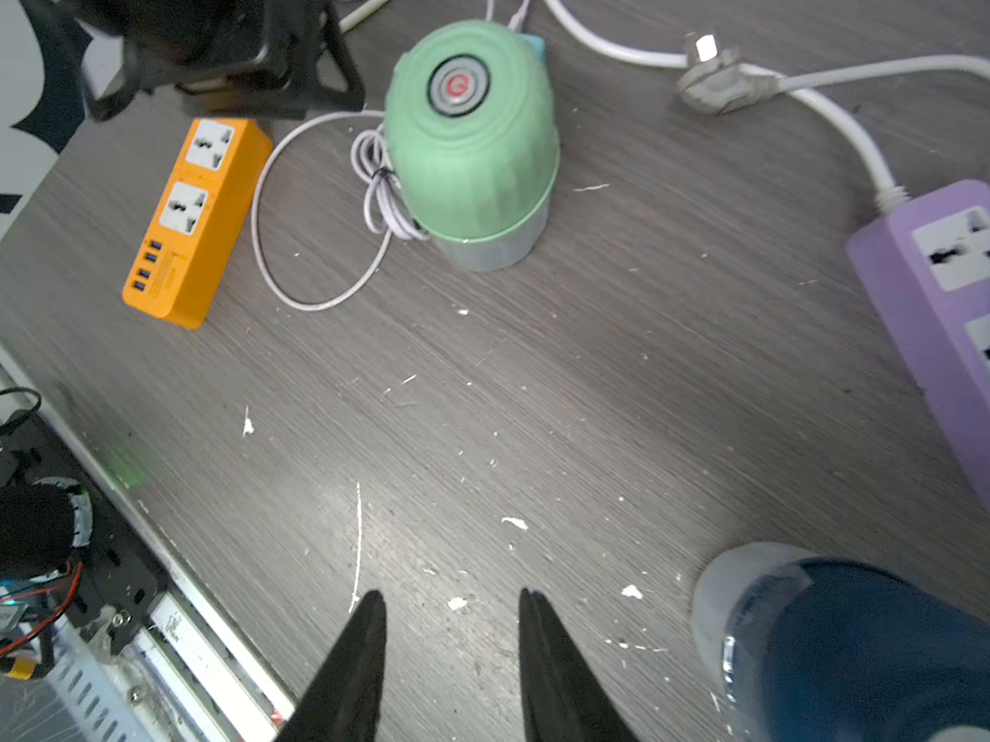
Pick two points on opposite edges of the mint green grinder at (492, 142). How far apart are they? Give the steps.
Physical size ≈ 7.7 cm
Endpoints: (390, 157), (557, 134)
Apparent size = sqrt((557 - 390)^2 + (157 - 134)^2) = 169 px
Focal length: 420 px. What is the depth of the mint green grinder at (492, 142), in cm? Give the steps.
Depth = focal length * physical size / apparent size = 420 * 7.7 / 169 = 19.1 cm
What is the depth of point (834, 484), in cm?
22.9
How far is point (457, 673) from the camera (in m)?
0.256
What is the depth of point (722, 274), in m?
0.256
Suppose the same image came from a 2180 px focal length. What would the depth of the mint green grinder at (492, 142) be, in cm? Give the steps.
Depth = focal length * physical size / apparent size = 2180 * 7.7 / 169 = 99.3 cm
